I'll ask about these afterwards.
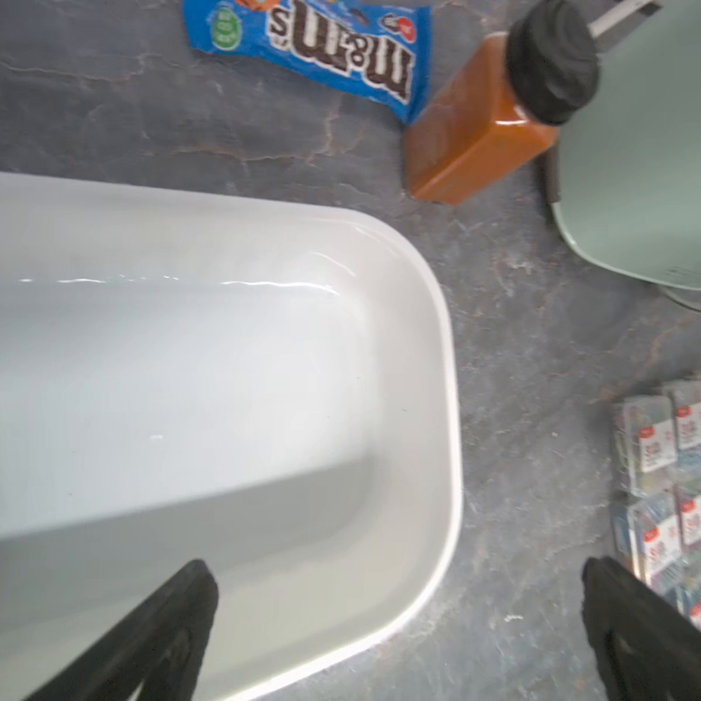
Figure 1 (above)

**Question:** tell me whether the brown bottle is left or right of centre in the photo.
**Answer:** Right.

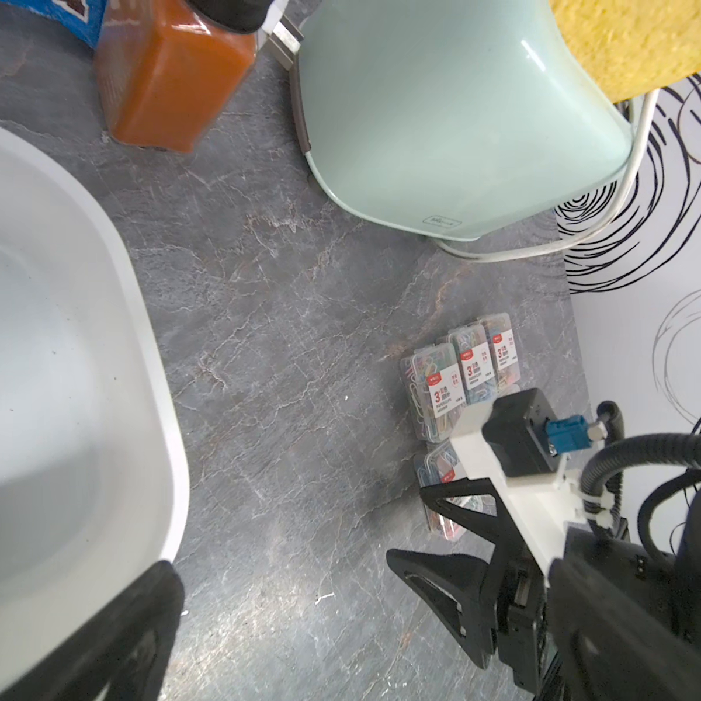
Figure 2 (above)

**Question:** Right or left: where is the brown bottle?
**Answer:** Left.

